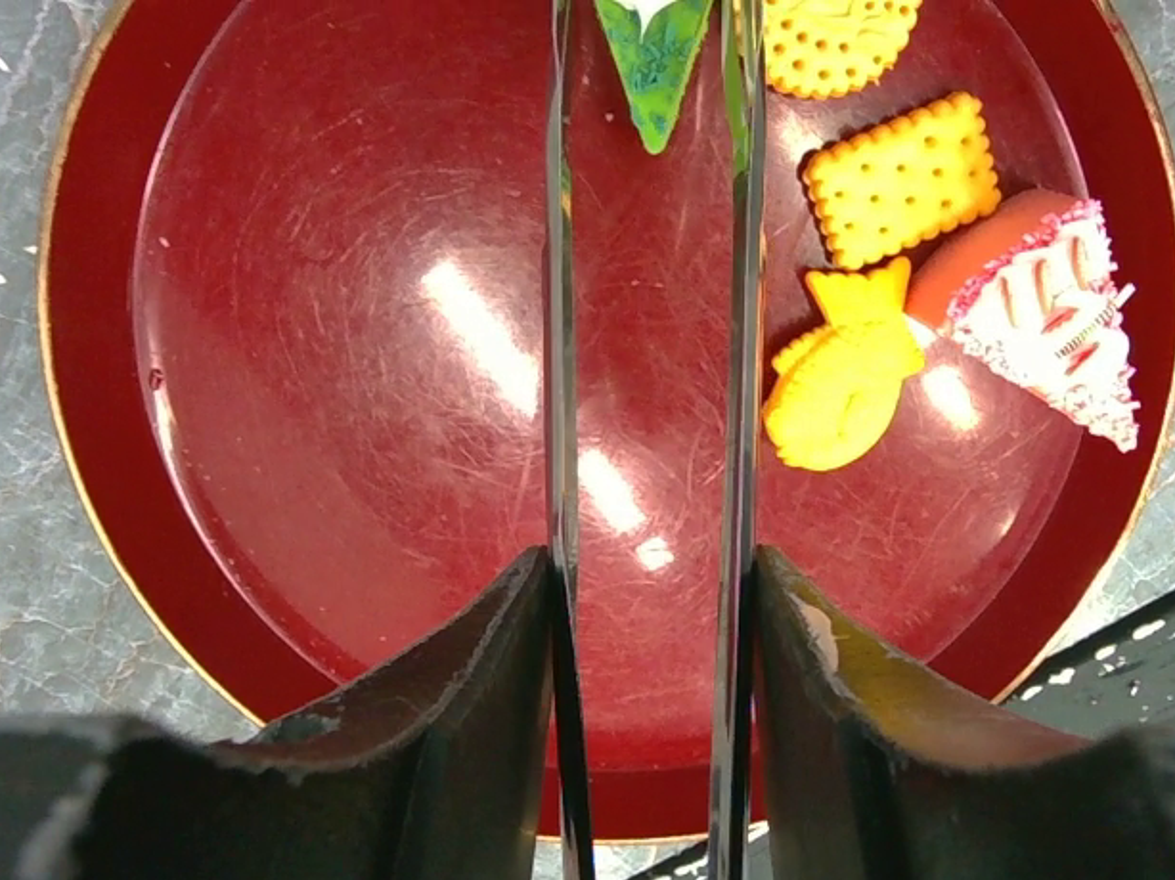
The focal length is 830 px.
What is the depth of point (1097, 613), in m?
0.288
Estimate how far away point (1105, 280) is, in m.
0.204
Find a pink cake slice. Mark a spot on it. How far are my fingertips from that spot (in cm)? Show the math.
Where the fingertips would meet: at (650, 565), depth ≈ 14.9 cm
Pink cake slice: at (1011, 291), depth ≈ 20.0 cm
Forward = object depth − fingertip depth = 20.0 − 14.9 = 5.1 cm
Right of the fingertips ≈ 8.7 cm
Down from the fingertips ≈ -6.0 cm
Total distance = √(forward² + right² + down²) = √(5.1² + 8.7² + (-6.0)²) = 11.7 cm
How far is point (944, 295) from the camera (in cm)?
21.3
